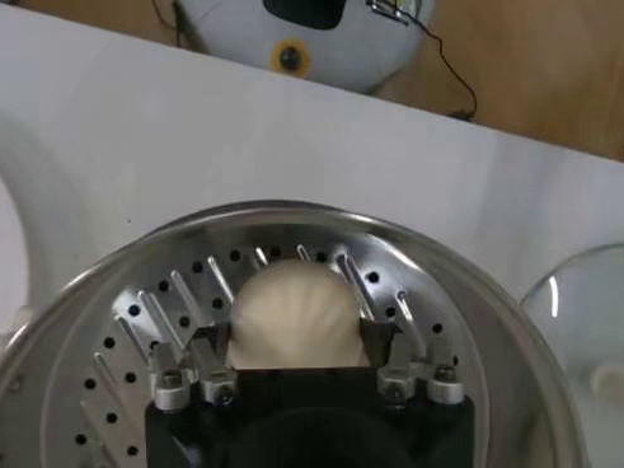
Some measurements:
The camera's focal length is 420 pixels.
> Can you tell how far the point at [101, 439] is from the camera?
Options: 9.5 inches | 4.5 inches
9.5 inches
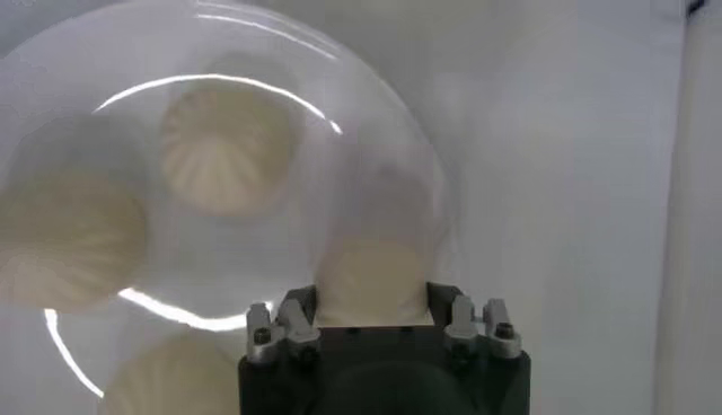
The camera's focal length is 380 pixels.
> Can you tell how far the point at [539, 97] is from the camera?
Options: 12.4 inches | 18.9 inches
12.4 inches
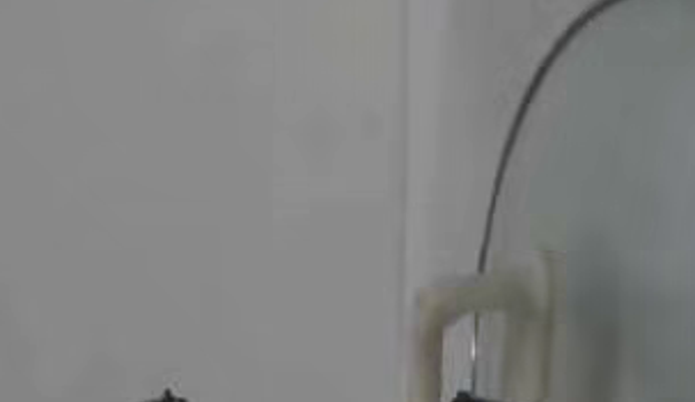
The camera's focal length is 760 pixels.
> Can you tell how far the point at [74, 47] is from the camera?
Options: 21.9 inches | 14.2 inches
21.9 inches
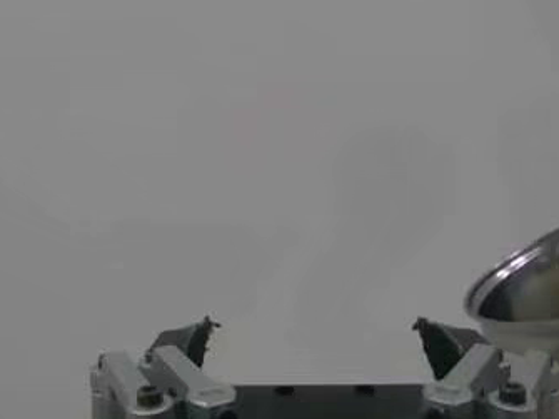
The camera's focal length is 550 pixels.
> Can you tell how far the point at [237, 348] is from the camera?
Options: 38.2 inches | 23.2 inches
23.2 inches
